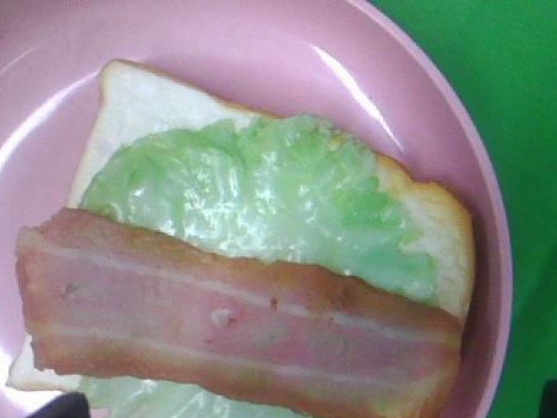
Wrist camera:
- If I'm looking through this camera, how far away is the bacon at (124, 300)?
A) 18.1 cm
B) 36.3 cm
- A
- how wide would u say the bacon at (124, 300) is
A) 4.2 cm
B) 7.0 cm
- A
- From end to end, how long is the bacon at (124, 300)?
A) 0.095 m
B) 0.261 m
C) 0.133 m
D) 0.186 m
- C
